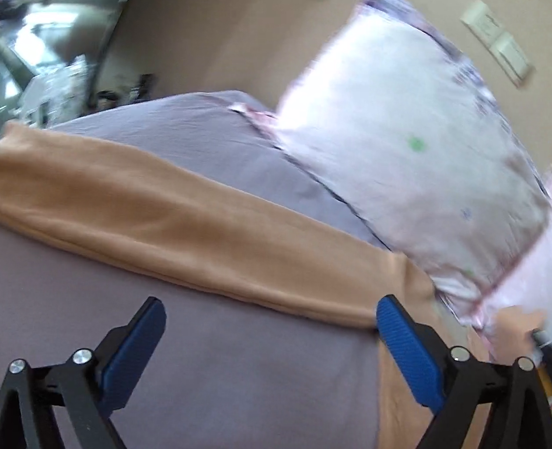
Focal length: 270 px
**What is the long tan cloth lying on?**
A greyish-purple sheet

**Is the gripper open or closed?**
Open

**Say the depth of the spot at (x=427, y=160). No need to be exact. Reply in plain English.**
11 in, roughly.

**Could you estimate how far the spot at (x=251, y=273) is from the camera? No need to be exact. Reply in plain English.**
It's about 8 in away.

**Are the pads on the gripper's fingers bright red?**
No, they are blue.

